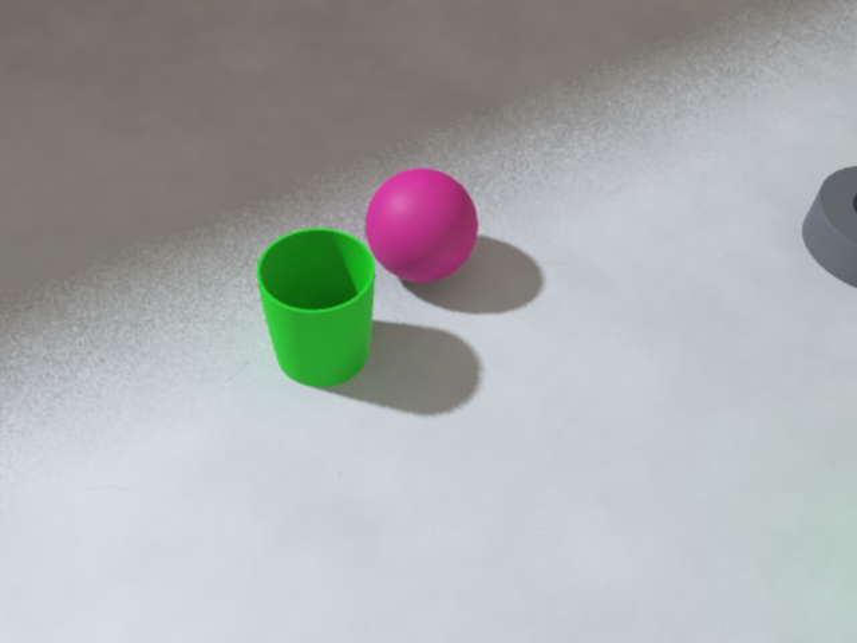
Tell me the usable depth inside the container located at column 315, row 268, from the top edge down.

0.038 m.

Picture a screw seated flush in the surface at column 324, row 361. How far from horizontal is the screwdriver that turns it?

4°.

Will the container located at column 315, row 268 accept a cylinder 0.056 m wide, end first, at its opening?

No.

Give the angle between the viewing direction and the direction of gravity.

41°.

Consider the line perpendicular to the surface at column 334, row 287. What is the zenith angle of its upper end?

86°.

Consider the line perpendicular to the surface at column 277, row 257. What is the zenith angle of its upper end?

88°.

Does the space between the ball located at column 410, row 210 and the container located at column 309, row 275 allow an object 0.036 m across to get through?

No.

